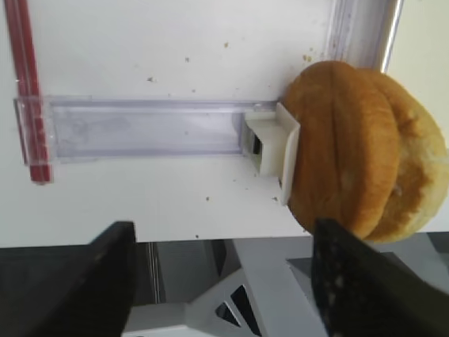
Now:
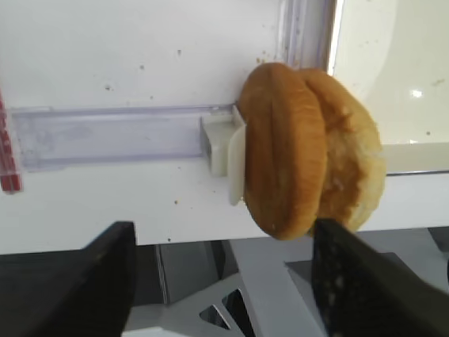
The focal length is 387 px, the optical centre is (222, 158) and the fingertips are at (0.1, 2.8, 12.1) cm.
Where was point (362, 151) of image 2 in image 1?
[428, 157]
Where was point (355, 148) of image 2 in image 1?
[421, 153]
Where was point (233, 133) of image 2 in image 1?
[289, 132]
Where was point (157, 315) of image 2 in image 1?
[181, 312]
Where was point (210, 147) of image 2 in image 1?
[259, 144]
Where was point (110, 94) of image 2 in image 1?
[151, 86]
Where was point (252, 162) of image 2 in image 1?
[304, 162]
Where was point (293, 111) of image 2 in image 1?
[365, 113]
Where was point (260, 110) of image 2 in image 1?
[317, 109]
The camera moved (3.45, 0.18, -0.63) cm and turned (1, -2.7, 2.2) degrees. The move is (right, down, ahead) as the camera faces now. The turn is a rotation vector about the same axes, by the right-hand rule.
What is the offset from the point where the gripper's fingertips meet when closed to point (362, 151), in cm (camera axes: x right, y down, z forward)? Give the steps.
In image 1: (428, 157)
Lens distortion: small
Corrected for the turn = (428, 157) rotated by (-1, 2.7, -2.2) degrees = (452, 155)
Parallax in x = 452 - 362 = 90 px
Pixels from centre = 452 - 222 = 230 px
Depth = (focal length * move right - pixels from centre * move ahead) / parallax = (387 * 3.45 - 230 * (-0.63)) / 90 = (1335.15 - (-144.9)) / 90 = 1480.05 / 90 = 16.4 cm
Right of the camera = (x - centre x) * depth / focal length = (362 - 222) * 16.4 / 387 = 5.9 cm
Down from the camera = (y - centre y) * depth / focal length = (151 - 158) * 16.4 / 387 = -0.3 cm
Offset = (right, down, depth) - fingertips = (5.9, -0.3, 16.4) - (0.1, 2.8, 12.1) = (5.8, -3.1, 4.3) cm
Between the fingers? no
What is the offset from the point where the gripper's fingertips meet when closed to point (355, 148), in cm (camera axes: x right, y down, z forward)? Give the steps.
In image 1: (421, 153)
Lens distortion: small
Corrected for the turn = (421, 153) rotated by (-1, 2.7, -2.2) degrees = (444, 152)
Parallax in x = 444 - 355 = 89 px
Pixels from centre = 444 - 222 = 222 px
Depth = (focal length * move right - pixels from centre * move ahead) / parallax = (387 * 3.45 - 222 * (-0.63)) / 89 = (1335.15 - (-139.86)) / 89 = 1475.01 / 89 = 16.6 cm
Right of the camera = (x - centre x) * depth / focal length = (355 - 222) * 16.6 / 387 = 5.7 cm
Down from the camera = (y - centre y) * depth / focal length = (148 - 158) * 16.6 / 387 = -0.4 cm
Offset = (right, down, depth) - fingertips = (5.7, -0.4, 16.6) - (0.1, 2.8, 12.1) = (5.6, -3.2, 4.5) cm
Between the fingers? no
